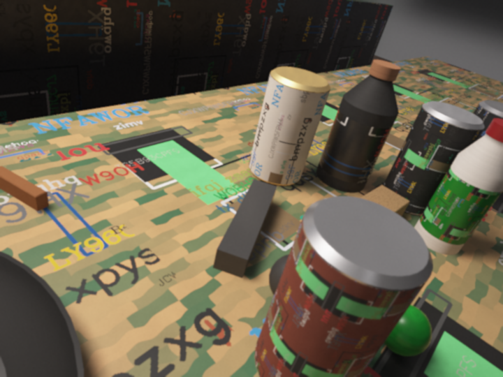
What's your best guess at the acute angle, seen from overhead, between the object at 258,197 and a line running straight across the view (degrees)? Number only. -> 75
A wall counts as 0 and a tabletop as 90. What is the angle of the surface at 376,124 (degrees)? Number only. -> 0
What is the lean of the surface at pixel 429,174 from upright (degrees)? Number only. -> 0
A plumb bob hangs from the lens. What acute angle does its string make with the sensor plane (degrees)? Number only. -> 33
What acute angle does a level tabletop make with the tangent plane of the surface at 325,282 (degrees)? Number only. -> 90
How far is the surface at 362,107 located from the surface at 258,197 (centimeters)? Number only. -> 15.3
